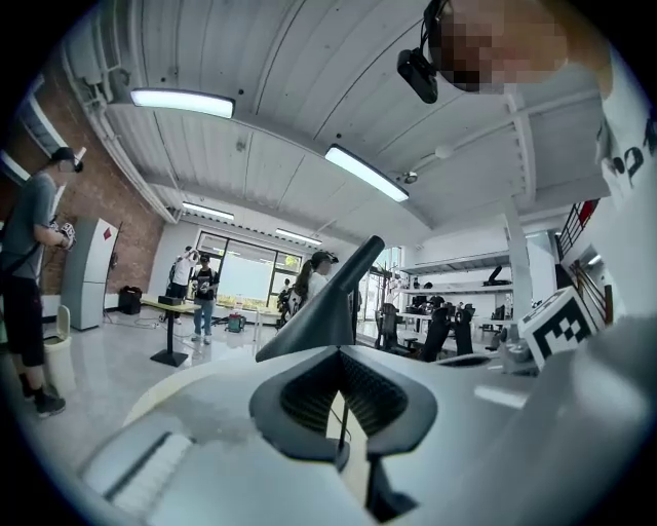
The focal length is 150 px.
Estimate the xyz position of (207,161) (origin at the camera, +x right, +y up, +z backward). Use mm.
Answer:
(-1827, 1537, -1671)

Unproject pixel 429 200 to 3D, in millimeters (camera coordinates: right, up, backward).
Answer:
(1521, 1007, -2070)

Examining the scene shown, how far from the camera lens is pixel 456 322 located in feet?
4.03

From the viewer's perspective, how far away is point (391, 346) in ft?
6.16

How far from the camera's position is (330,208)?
9.011ft

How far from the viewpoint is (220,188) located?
2317 millimetres

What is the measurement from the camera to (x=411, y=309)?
2458mm

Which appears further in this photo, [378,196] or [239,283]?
[239,283]

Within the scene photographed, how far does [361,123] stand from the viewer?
1178 millimetres

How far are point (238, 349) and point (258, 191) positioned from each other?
2687 millimetres

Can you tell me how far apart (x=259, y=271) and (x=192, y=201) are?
248.9cm

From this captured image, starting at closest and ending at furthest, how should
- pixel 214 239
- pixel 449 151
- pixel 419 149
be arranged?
pixel 449 151, pixel 419 149, pixel 214 239

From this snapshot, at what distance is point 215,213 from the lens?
8.366ft

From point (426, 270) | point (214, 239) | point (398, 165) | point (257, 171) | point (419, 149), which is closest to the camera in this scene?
point (419, 149)

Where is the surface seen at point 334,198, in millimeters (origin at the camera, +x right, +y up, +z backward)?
(43, 1116, -2462)

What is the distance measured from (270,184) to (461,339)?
3185mm

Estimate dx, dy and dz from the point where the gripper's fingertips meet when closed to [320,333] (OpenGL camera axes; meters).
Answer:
(-0.023, -0.041, -0.095)

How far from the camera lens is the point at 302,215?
309.8 cm

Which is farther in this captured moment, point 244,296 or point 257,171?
point 244,296

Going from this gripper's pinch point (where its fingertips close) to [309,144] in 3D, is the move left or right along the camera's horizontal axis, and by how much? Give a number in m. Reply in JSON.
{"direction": "left", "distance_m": 0.238}

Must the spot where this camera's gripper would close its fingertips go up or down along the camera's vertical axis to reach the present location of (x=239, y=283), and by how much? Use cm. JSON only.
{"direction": "down", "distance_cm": 43.3}

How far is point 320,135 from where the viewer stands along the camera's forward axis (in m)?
1.35

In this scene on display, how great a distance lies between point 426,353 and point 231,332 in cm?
344.9

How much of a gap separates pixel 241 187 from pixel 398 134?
97.92 inches

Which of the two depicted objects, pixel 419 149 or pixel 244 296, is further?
pixel 244 296

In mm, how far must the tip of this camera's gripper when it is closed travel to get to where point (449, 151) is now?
1766

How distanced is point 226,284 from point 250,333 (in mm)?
1636
